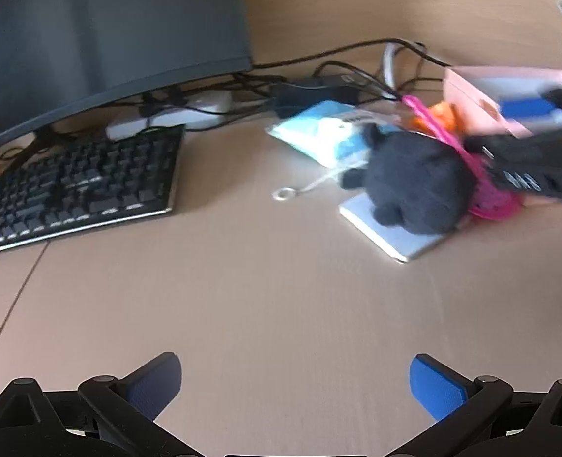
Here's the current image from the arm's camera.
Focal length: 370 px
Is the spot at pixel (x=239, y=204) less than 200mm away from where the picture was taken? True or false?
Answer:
False
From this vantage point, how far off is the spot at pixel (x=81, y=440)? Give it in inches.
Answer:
2.3in, roughly.
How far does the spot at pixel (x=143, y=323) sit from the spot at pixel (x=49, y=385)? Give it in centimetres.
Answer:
Roughly 9.0cm.
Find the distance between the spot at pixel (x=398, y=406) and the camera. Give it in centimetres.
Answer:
The camera is 17.5cm from the spot at pixel (x=398, y=406).
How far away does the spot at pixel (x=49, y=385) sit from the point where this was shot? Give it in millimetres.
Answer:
Maybe 210mm.
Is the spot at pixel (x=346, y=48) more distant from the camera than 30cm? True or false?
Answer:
True
